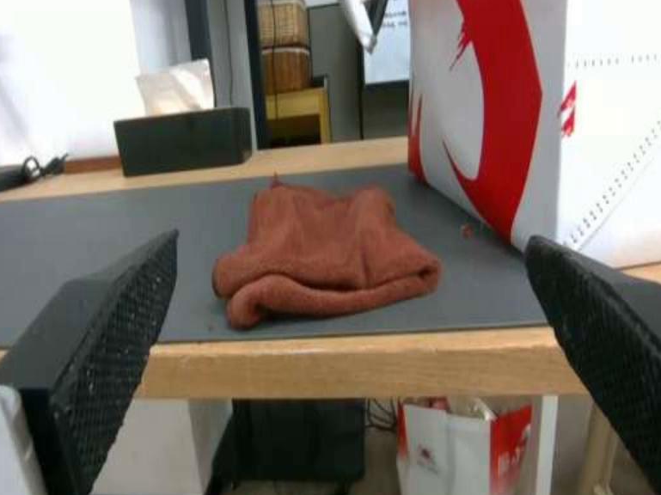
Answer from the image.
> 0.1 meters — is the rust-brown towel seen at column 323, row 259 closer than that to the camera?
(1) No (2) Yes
1
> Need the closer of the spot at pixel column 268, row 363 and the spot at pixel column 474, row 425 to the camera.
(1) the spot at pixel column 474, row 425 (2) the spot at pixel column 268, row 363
2
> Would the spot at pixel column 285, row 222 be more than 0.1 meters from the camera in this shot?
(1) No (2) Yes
2
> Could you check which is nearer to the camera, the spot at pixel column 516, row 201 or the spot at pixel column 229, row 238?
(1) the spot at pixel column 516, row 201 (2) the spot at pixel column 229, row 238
1
